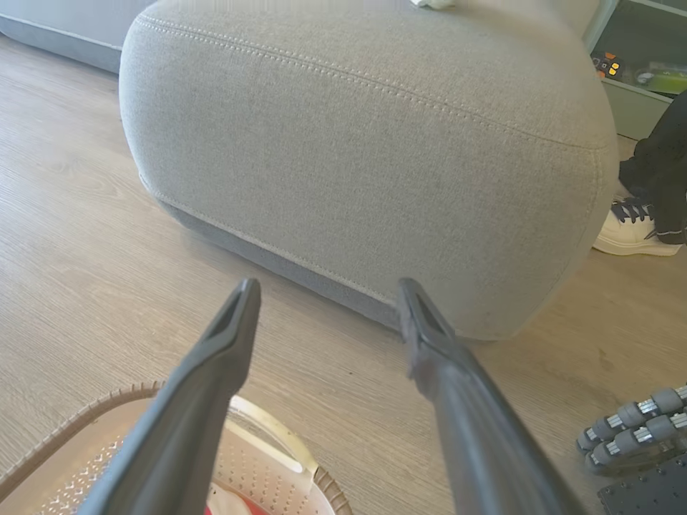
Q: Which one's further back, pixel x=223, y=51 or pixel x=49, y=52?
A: pixel x=49, y=52
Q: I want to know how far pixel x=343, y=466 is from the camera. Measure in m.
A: 0.401
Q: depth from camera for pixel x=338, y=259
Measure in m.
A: 0.418
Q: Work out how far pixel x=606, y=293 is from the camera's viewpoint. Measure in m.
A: 0.695
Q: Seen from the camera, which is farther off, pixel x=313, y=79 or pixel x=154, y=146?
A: pixel x=154, y=146
